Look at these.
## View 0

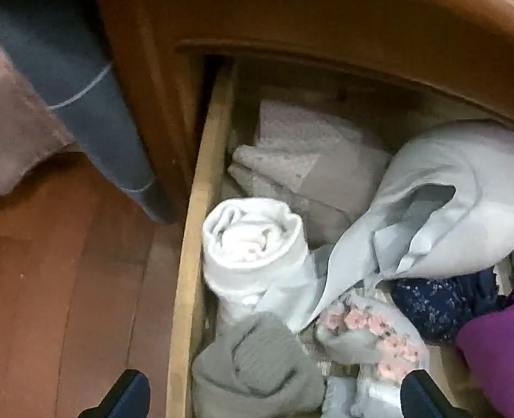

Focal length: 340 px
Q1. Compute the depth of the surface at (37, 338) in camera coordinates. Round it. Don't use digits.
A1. forty-five centimetres

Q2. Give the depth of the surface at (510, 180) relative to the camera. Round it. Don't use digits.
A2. sixteen centimetres

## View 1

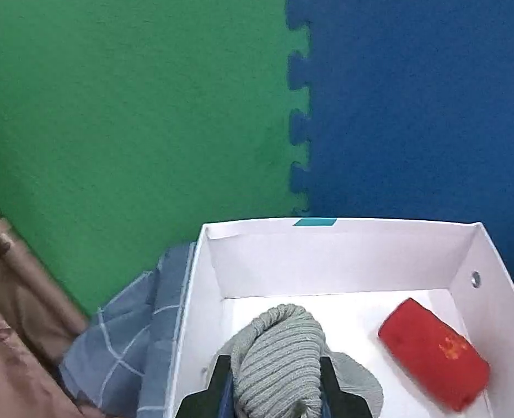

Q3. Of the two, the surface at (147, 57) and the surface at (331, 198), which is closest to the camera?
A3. the surface at (147, 57)

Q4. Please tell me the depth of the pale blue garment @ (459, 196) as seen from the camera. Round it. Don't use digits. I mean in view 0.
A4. sixteen centimetres

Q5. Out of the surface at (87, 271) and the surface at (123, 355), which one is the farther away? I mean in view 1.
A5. the surface at (87, 271)

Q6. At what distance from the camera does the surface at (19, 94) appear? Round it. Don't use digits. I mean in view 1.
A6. forty centimetres

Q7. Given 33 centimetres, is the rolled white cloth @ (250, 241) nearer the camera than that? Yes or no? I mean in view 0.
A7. yes

